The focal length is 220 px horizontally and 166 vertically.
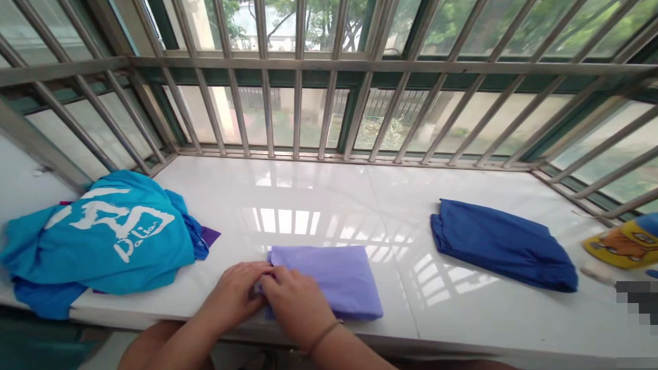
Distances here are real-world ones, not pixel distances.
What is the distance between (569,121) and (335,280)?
1.03 meters

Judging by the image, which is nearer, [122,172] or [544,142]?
[122,172]

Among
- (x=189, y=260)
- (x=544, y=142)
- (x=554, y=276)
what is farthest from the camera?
(x=544, y=142)

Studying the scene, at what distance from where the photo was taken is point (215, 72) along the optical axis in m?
0.64

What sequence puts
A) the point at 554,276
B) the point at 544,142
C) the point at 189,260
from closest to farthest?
the point at 189,260, the point at 554,276, the point at 544,142

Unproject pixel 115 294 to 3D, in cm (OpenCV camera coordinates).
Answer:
(-43.3, 29.5, 37.9)

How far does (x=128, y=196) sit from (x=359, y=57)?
796mm

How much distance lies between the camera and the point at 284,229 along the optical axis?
4.768 feet

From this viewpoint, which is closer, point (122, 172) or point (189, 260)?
point (189, 260)

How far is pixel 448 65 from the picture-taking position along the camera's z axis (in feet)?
2.07

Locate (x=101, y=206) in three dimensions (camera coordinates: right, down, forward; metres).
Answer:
(-0.540, 0.067, 0.436)

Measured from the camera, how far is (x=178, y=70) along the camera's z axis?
0.60m

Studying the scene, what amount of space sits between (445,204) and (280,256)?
20.37 inches

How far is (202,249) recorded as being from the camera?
484mm

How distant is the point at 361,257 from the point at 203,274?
36.0 centimetres

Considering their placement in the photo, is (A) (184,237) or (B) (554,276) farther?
(B) (554,276)

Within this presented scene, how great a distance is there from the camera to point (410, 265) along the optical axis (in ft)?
4.13

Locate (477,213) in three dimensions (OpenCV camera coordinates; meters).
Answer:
(0.400, 0.103, 0.688)

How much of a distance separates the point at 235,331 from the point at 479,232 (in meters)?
0.76

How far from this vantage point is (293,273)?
0.38 meters

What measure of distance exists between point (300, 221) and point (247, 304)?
937 millimetres

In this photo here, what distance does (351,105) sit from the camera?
0.79 m

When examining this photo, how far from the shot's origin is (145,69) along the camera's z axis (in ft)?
1.94
